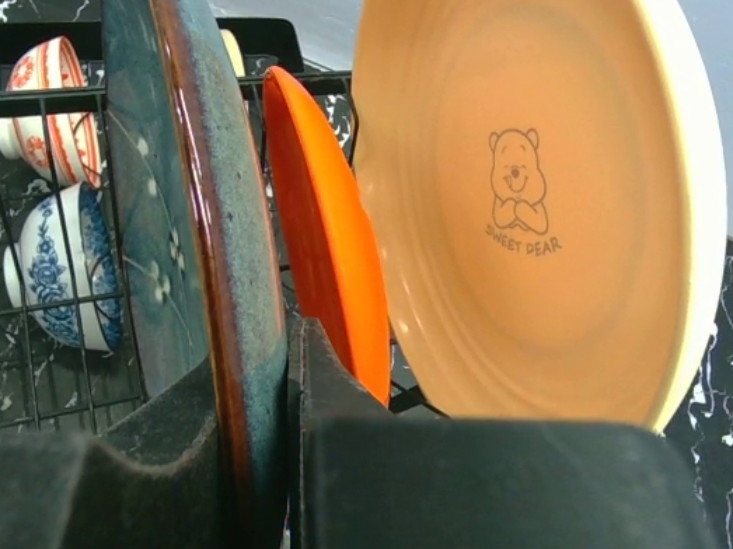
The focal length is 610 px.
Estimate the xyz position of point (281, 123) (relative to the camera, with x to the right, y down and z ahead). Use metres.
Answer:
(-0.028, -0.048, 0.192)

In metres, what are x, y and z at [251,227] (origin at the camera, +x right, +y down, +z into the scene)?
(-0.018, -0.007, 0.095)

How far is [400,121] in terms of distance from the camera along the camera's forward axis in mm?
269

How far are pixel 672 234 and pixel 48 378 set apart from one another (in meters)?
0.428

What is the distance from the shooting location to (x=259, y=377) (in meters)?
0.089

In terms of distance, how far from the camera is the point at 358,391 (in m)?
0.096

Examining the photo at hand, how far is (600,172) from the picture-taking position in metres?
0.171

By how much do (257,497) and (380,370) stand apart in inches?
3.71

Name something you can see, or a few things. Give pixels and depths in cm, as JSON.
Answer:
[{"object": "flat red-orange plate", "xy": [328, 247], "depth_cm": 16.8}]

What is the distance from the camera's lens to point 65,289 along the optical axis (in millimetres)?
347

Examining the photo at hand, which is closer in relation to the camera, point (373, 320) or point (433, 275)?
point (373, 320)

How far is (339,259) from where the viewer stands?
16.7 cm

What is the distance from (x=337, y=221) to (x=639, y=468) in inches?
5.48

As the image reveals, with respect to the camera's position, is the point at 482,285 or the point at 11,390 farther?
the point at 11,390

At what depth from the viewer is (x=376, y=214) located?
29.0cm

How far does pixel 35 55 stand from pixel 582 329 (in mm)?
391

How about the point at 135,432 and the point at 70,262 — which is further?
the point at 70,262

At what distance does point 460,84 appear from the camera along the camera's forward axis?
23.2 centimetres
